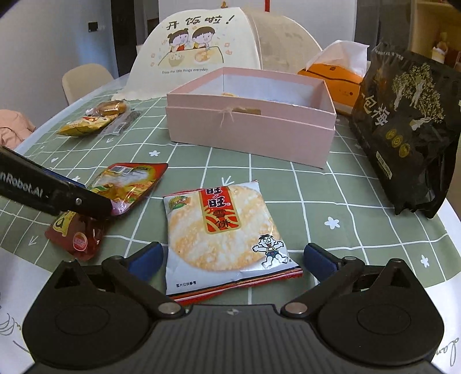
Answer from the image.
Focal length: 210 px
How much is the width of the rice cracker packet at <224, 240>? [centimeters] 7.5 cm.
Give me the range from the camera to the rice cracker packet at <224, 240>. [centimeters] 13.8 cm.
